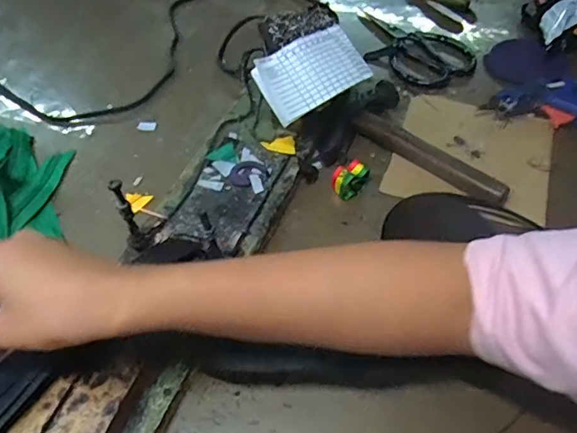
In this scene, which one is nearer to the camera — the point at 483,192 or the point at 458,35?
the point at 483,192

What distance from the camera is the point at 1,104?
0.61 metres

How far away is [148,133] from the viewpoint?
0.57 meters

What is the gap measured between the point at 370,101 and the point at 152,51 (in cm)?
30.8

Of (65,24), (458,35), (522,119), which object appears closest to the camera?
(522,119)

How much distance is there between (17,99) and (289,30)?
0.36 m

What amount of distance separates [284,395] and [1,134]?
1.352 ft

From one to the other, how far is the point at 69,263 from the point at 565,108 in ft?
1.66

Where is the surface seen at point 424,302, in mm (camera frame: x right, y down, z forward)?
(80, 50, 295)

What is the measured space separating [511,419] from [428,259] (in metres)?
0.15

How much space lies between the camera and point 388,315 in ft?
0.98

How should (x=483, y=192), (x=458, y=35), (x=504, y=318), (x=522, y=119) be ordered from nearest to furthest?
(x=504, y=318) < (x=483, y=192) < (x=522, y=119) < (x=458, y=35)

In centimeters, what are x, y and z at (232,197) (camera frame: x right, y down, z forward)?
(-5.3, -1.8, 48.3)

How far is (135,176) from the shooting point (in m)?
0.53

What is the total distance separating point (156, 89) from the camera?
0.62 metres

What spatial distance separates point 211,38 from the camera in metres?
0.67

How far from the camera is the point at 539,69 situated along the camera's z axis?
1.974 ft

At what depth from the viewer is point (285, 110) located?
45.7 centimetres

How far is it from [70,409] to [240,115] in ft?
1.08

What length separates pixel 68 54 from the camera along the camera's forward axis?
71.1 centimetres

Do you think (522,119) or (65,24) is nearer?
(522,119)

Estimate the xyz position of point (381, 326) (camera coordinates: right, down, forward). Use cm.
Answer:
(5.5, 6.6, 30.2)
